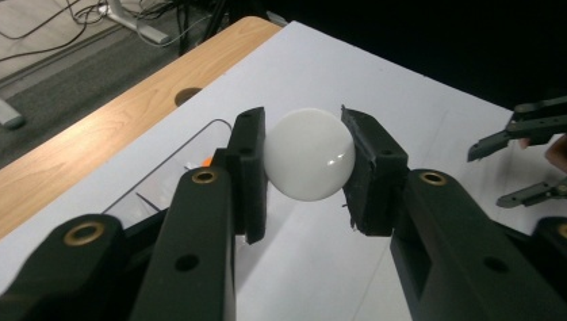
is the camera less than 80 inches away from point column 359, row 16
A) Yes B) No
A)
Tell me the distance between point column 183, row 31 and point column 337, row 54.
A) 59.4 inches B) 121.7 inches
A)
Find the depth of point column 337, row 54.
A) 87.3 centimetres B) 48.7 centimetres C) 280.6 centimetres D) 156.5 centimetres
B)
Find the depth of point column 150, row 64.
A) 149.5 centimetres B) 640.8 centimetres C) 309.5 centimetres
A)
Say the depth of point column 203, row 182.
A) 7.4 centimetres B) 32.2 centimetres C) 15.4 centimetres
A)
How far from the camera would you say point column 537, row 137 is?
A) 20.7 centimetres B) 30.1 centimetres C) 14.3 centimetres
B)
